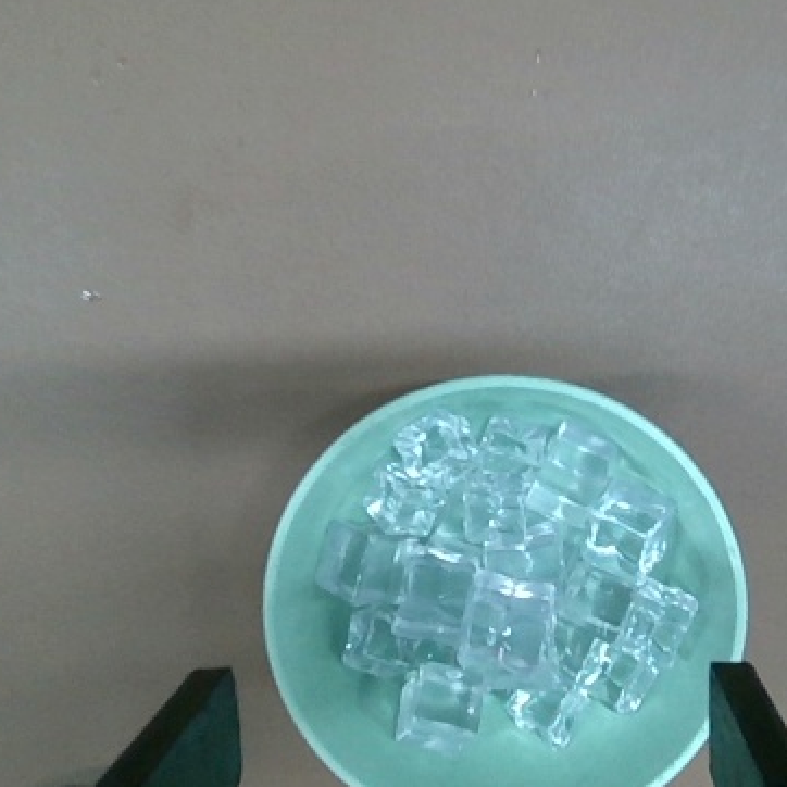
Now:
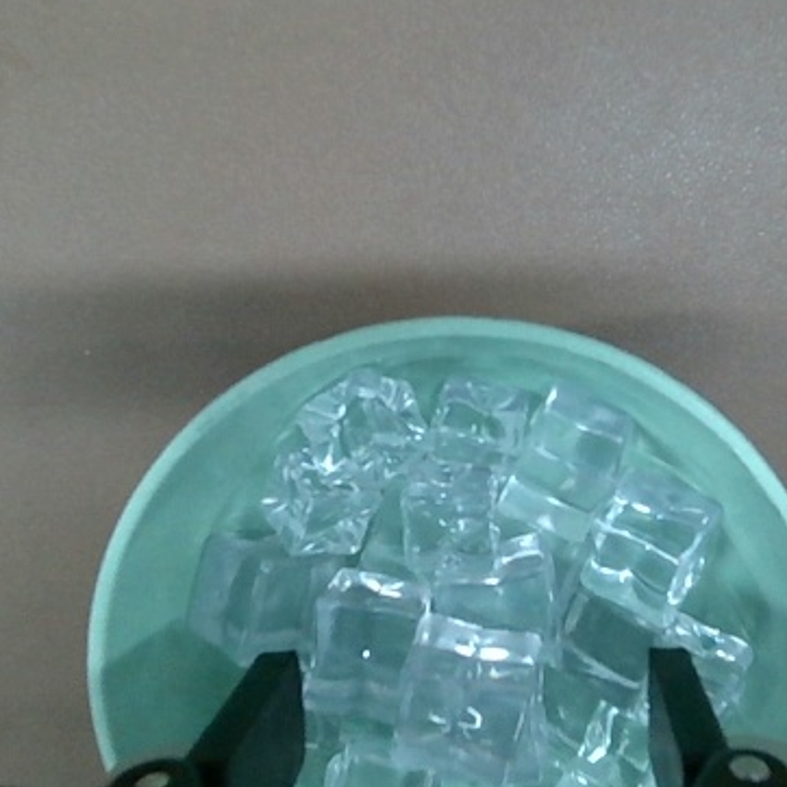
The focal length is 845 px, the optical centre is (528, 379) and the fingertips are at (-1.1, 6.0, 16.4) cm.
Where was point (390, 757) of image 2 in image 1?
[448, 678]
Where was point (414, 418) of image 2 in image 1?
[470, 442]
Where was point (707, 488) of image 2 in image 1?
[667, 491]
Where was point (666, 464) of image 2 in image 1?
[639, 475]
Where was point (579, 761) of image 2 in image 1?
[580, 682]
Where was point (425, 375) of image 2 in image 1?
[477, 413]
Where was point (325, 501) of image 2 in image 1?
[409, 498]
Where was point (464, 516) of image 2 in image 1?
[503, 507]
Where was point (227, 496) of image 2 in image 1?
[342, 495]
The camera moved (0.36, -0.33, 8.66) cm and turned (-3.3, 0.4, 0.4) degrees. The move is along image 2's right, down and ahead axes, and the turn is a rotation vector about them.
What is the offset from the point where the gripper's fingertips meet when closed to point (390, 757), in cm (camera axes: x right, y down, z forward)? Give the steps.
Match in image 1: (448, 678)
Lens distortion: small
Corrected for the turn = (448, 678) rotated by (3.3, -0.4, -0.4) degrees = (445, 625)
Parallax in y = 625 - 757 = -132 px
Pixels from centre = 625 - 379 = 246 px
Depth = (focal length * move down - pixels from centre * move ahead) / parallax = (845 * (-0.33) - 246 * 8.66) / (-132) = (-278.85 - 2130.36) / (-132) = -2409.21 / (-132) = 18.3 cm
Right of the camera = (x - centre x) * depth / focal length = (390 - 528) * 18.3 / 845 = -3.0 cm
Down from the camera = (y - centre y) * depth / focal length = (757 - 379) * 18.3 / 845 = 8.2 cm
Offset = (right, down, depth) - fingertips = (-3.0, 8.2, 18.3) - (-1.1, 6.0, 16.4) = (-1.9, 2.2, 1.9) cm
Is that point where the fingertips would close? no
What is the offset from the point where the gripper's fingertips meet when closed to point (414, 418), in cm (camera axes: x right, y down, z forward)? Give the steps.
Match in image 1: (470, 442)
Lens distortion: small
Corrected for the turn = (470, 442) rotated by (3.3, -0.4, -0.4) degrees = (465, 394)
Parallax in x = 465 - 414 = 51 px
Pixels from centre = 465 - 528 = -63 px
Depth = (focal length * move right - pixels from centre * move ahead) / parallax = (845 * 0.36 - (-63) * 8.66) / 51 = (304.2 - (-545.58)) / 51 = 849.78 / 51 = 16.7 cm
Right of the camera = (x - centre x) * depth / focal length = (414 - 528) * 16.7 / 845 = -2.3 cm
Down from the camera = (y - centre y) * depth / focal length = (418 - 379) * 16.7 / 845 = 0.8 cm
Offset = (right, down, depth) - fingertips = (-2.3, 0.8, 16.7) - (-1.1, 6.0, 16.4) = (-1.2, -5.2, 0.3) cm
Is that point where the fingertips would close? no
